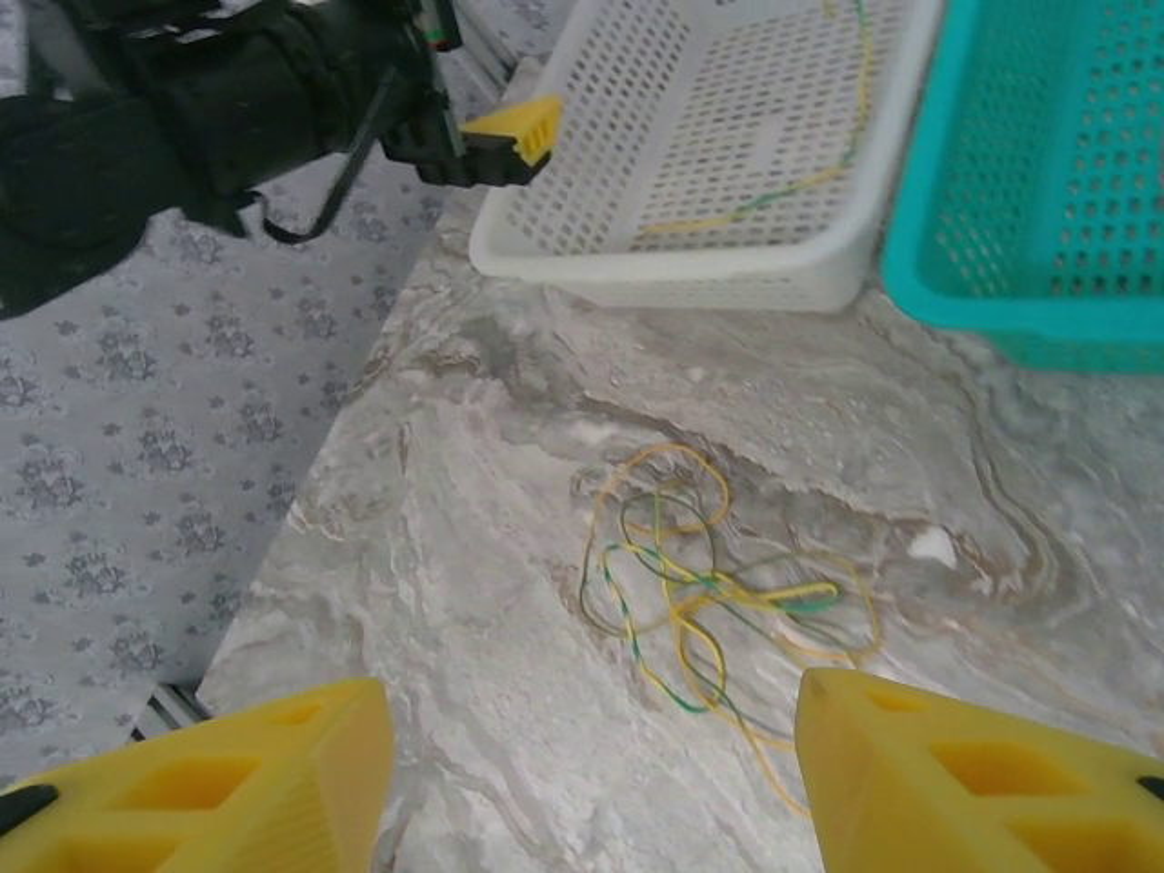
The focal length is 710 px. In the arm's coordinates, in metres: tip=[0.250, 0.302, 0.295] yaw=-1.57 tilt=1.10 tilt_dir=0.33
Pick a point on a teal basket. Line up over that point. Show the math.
Teal basket: at (1024, 244)
Where the gripper would land: (961, 816)
Offset right in the image ~ 0.105 m
Offset up in the image ~ 0.255 m
Image right, in the arm's axes = (cos(yaw), sin(yaw)) = (cos(-1.57), sin(-1.57)) = (0.001, -1.000)
Image up, in the arm's axes = (-sin(yaw), cos(yaw)) = (1.000, 0.001)
Move = offset right * image right + offset up * image up = 0.105 * (0.001, -1.000) + 0.255 * (1.000, 0.001) = (0.255, -0.105) m
Target = tip + move = (0.250, 0.302) + (0.255, -0.105) = (0.505, 0.197) m
Length of the move = sqrt(0.255**2 + (-0.105)**2) = 0.276 m
Lined up before moving (within 0.02 m)? 0.276 >= 0.02, so no
